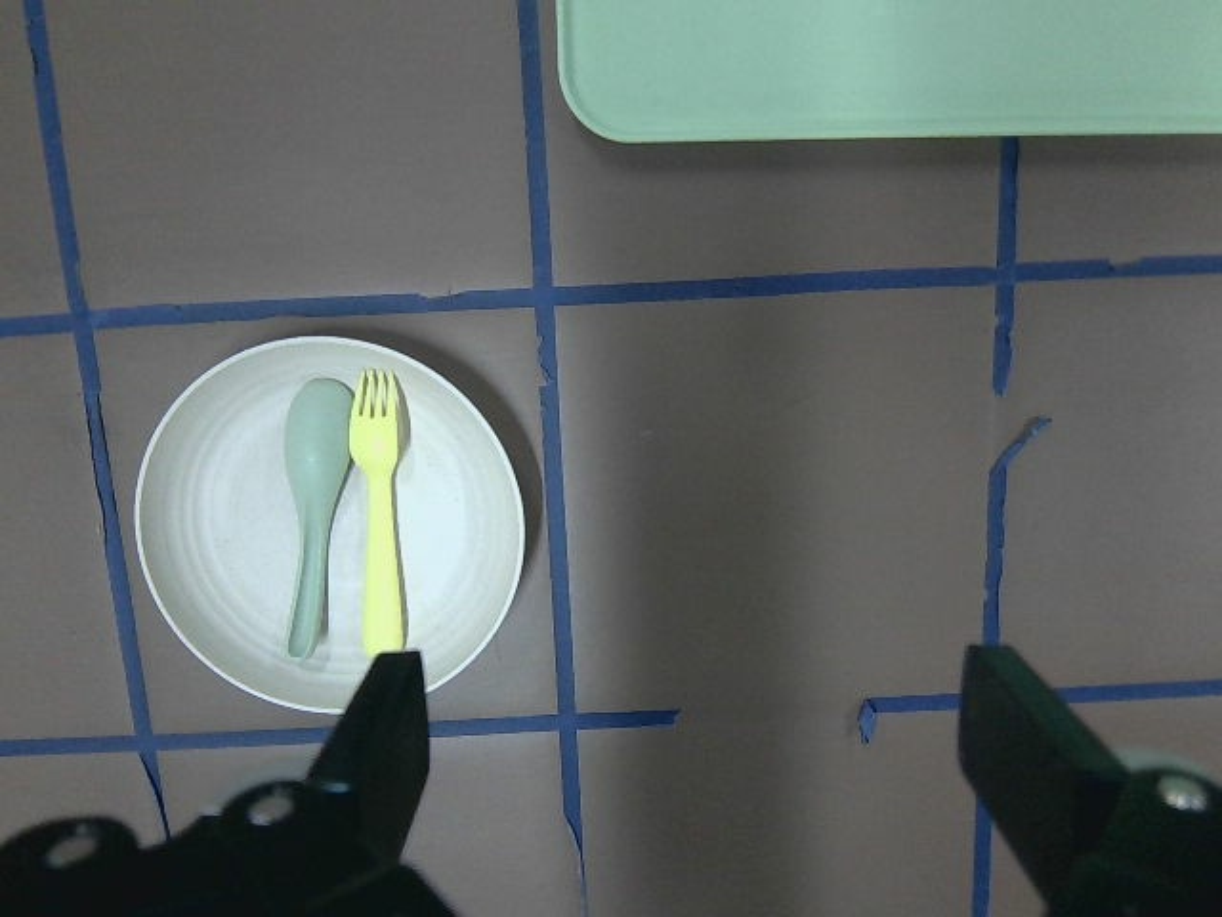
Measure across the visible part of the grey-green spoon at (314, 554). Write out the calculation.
True span ≈ 15.1 cm
Opposite edges: (311, 652), (320, 379)
Apparent span = √((320 − 311)² + (652 − 379)²) = 273 px
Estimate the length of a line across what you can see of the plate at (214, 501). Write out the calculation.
True span ≈ 20.2 cm
Opposite edges: (143, 564), (515, 478)
Apparent span = √((515 − 143)² + (564 − 478)²) = 382 px
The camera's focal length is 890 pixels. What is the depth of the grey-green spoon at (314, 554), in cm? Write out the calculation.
Distance = focal length × true span ÷ apparent span = 890 × 15.1 ÷ 273 = 49.2 cm
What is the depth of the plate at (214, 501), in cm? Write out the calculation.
Distance = focal length × true span ÷ apparent span = 890 × 20.2 ÷ 382 = 47.1 cm
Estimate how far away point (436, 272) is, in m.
0.461
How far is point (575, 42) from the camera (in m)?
0.438
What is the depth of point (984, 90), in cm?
44.6
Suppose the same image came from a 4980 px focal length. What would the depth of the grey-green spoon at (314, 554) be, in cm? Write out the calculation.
Distance = focal length × true span ÷ apparent span = 4980 × 15.1 ÷ 273 = 275.5 cm
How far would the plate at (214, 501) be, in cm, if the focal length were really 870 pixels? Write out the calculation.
Distance = focal length × true span ÷ apparent span = 870 × 20.2 ÷ 382 = 46.0 cm
